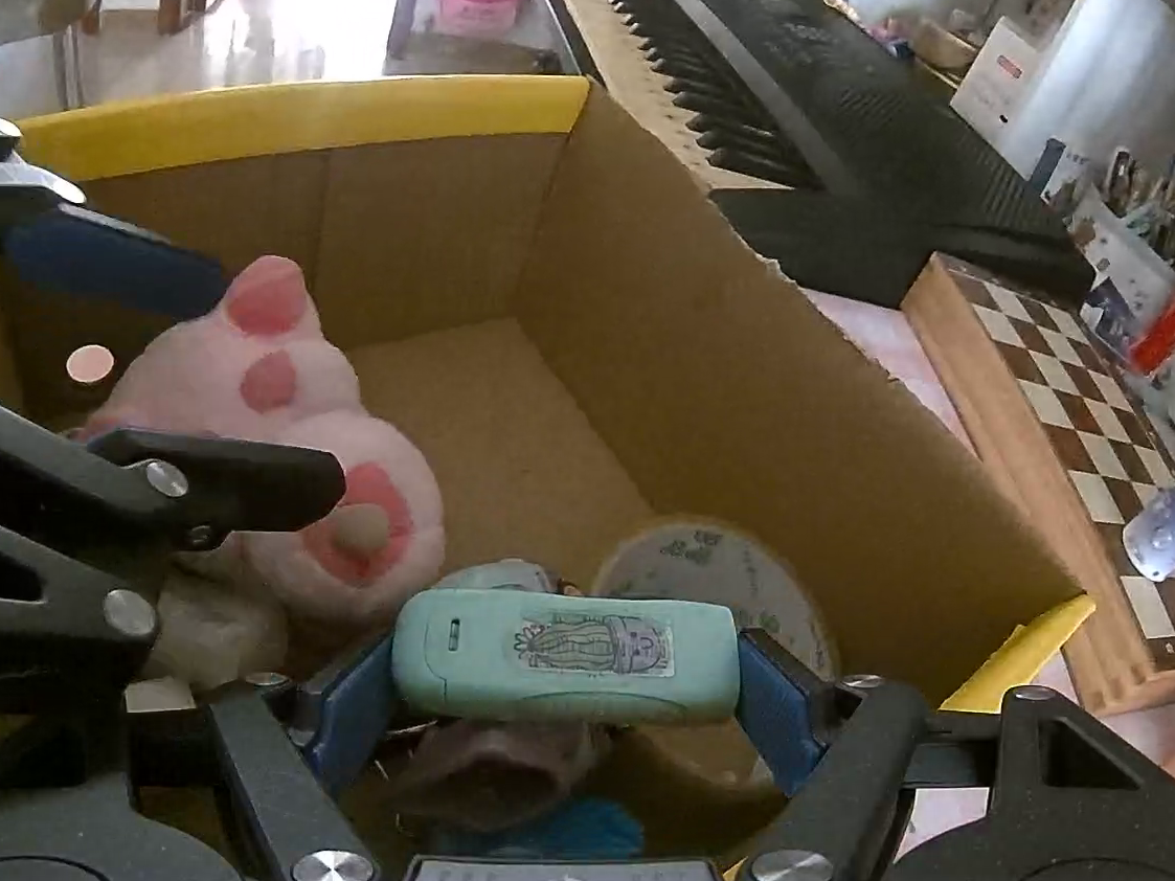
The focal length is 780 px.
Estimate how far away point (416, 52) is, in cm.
223.9
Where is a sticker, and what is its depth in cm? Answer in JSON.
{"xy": [574, 642], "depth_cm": 13.1}
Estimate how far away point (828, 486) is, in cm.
21.4
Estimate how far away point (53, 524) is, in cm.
8.7
